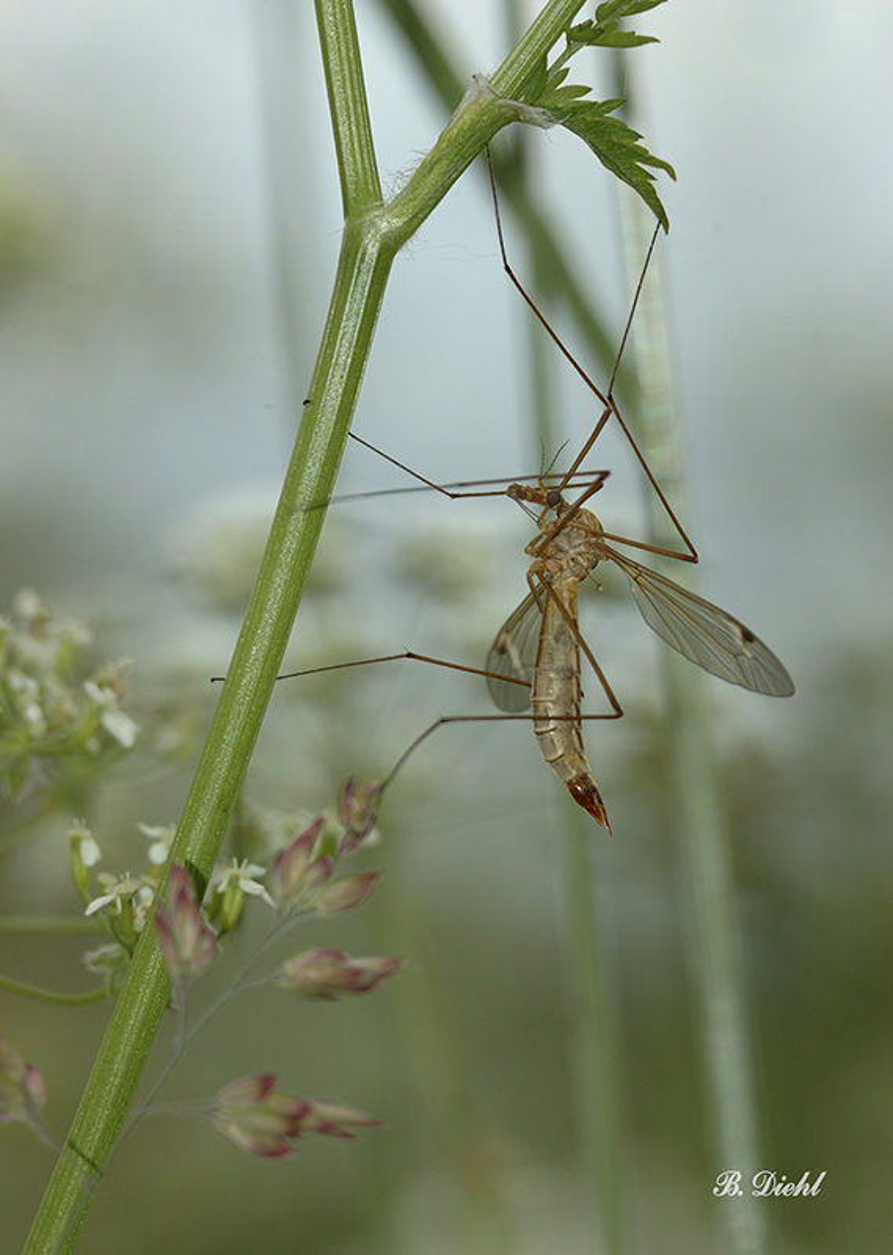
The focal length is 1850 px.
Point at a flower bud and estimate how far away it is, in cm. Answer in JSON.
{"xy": [336, 973], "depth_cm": 10.0}
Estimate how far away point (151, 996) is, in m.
0.094
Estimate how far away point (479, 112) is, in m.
0.096
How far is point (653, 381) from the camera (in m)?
0.139
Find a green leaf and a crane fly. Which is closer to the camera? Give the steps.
Green leaf: pixel (619, 151), depth ≈ 10.1 cm
Crane fly: pixel (553, 598), depth ≈ 14.6 cm
Compare the depths: 10.1 < 14.6
Closer: green leaf
